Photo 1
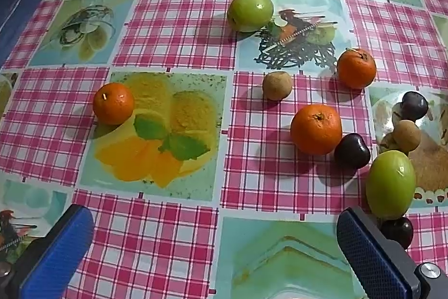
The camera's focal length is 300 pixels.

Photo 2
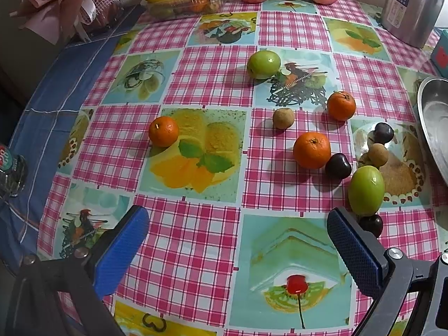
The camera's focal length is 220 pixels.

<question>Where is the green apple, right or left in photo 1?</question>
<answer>right</answer>
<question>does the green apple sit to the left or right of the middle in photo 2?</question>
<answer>right</answer>
